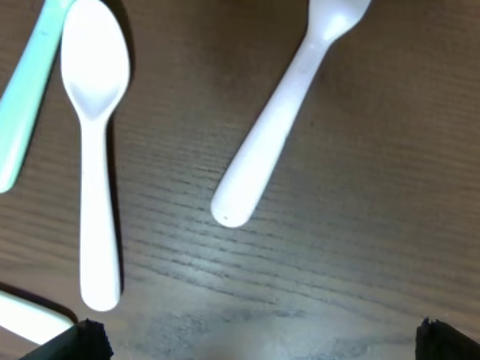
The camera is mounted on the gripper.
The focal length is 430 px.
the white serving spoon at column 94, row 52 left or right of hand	left
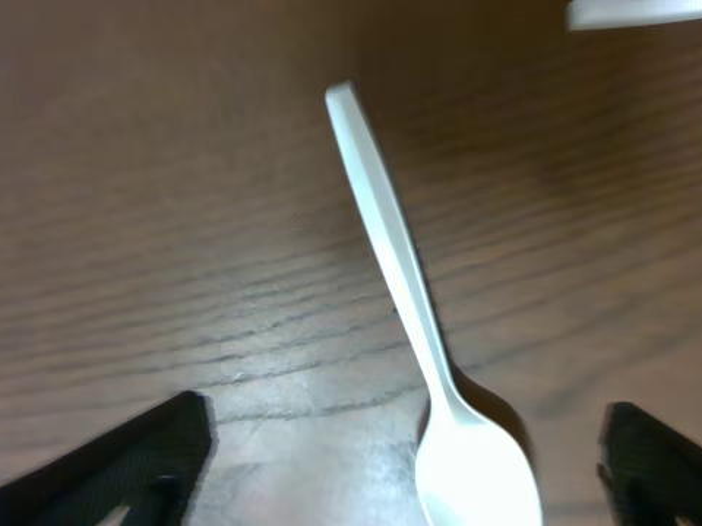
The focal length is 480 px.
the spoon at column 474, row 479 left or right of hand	right
